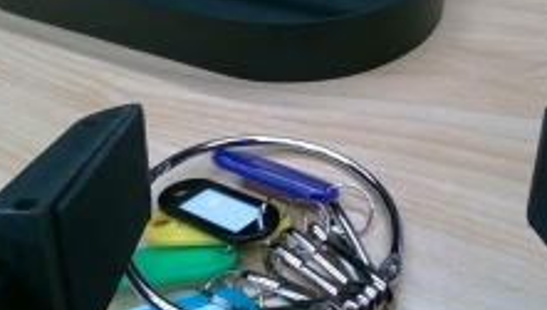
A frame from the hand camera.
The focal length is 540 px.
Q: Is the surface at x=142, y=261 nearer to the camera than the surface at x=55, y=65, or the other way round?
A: The surface at x=142, y=261
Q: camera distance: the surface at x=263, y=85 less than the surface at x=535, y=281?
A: No
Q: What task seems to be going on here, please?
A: Possibly picking up a bunch of tags
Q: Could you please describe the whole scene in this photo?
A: A large metal ring holding several colourful plastic tags and small metal clips rests on a light wood-grain surface. Dark gripper fingers appear at the left and right edges of the view. Part of a black object with a rounded edge is visible at the top.
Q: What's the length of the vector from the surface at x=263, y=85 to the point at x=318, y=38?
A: 3.3 cm
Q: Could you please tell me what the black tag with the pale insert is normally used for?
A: Labelling keys
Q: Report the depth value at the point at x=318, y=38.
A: 21.5 cm
